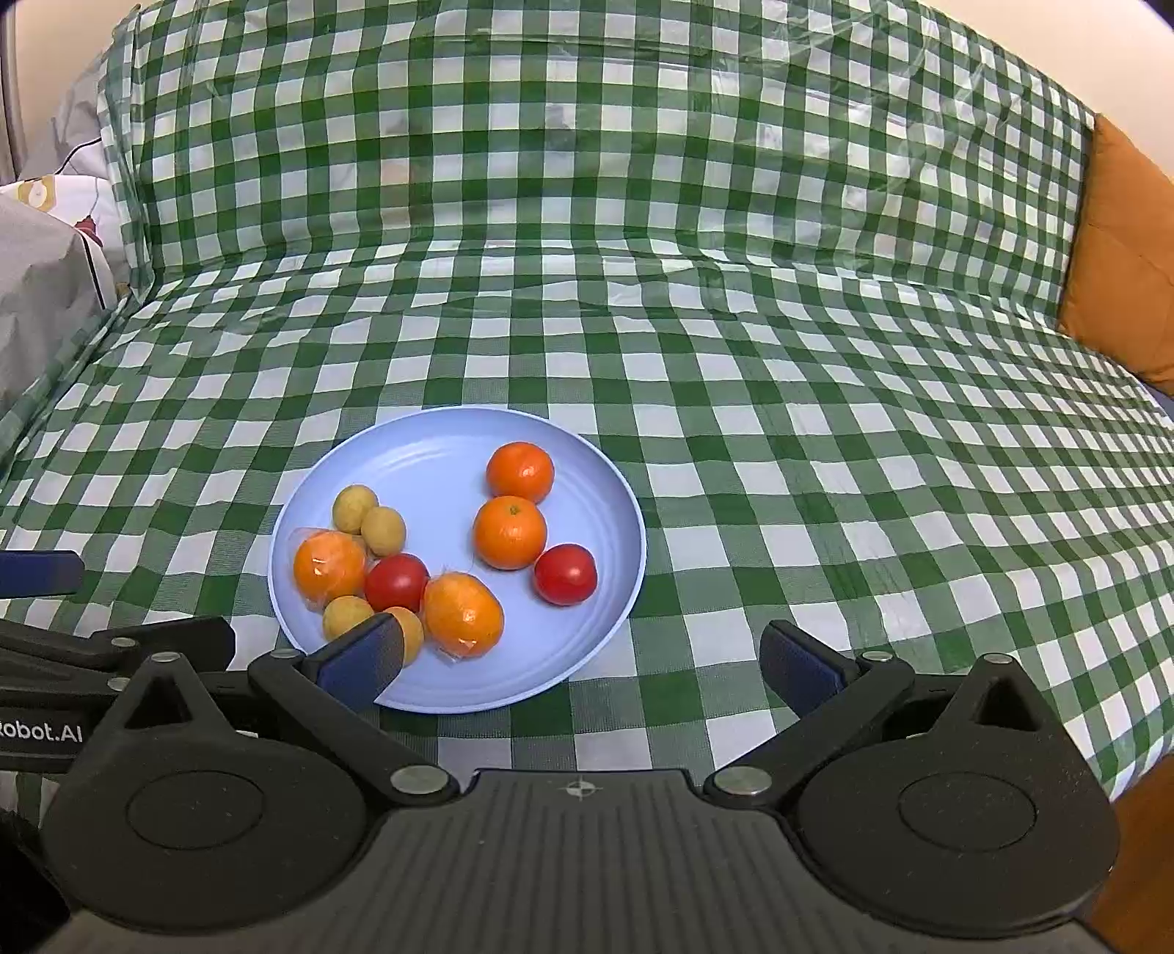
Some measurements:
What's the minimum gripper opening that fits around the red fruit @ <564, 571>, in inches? About 1.2 in, judging by the image.
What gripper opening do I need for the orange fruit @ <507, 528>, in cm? roughly 3.8 cm
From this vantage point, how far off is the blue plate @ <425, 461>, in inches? I'd say 13.1 in.
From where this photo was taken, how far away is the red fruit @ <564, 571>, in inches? The red fruit @ <564, 571> sits about 10.4 in away.
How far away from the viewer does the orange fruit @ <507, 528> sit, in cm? Close to 27.4 cm.
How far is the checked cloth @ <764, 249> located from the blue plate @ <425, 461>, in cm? They're about 49.8 cm apart.
